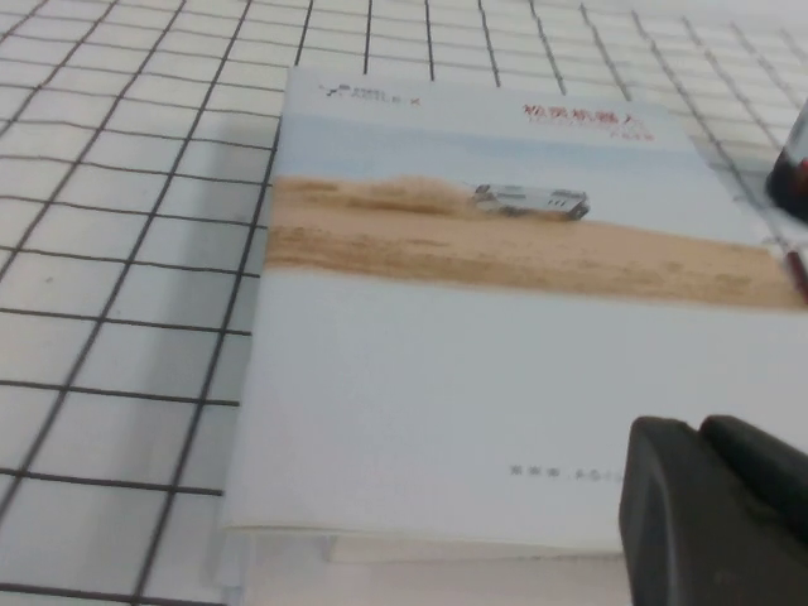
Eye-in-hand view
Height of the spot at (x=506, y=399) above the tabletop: 1.8 in.
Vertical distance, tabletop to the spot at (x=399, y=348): 1.9 in.
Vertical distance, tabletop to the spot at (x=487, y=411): 1.8 in.
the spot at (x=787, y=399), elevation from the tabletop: 1.7 in.
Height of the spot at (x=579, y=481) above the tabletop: 1.7 in.
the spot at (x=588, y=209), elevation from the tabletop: 1.8 in.
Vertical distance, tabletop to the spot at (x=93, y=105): 0.0 in.
